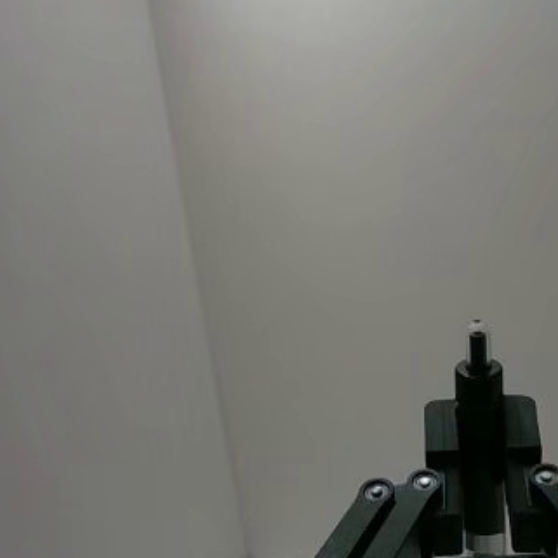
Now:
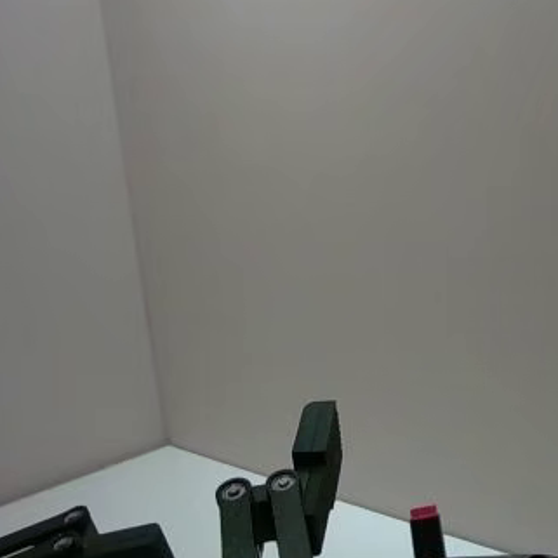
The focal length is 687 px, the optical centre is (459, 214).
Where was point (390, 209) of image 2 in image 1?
[437, 323]
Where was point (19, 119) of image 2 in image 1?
[93, 263]
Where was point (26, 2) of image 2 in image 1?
[97, 157]
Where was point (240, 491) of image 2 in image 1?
on the gripper
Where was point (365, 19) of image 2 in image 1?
[400, 147]
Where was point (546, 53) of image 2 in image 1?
out of view
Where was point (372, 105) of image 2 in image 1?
[412, 225]
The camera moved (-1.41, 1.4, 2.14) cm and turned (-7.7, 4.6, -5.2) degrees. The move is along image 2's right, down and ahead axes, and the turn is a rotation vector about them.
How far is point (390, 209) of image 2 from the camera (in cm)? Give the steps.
Same point in image 1: (437, 323)
Lens distortion: small
With the camera's turn undone = (437, 323) rotated by (7.7, -4.6, 5.2) degrees = (377, 225)
Parallax in y = 225 - 209 = 16 px
Pixels from centre = 225 - 214 = 11 px
Depth = (focal length · move down - pixels from centre · move ahead) / parallax = (687 · 1.4 - 11 · 2.14) / 16 = (961.8 - 23.54) / 16 = 938.26 / 16 = 58.6 cm
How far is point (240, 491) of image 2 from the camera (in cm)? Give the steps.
Same point in image 1: it moves with the camera, so can't triangulate
Estimated depth ≈ 14.0 cm
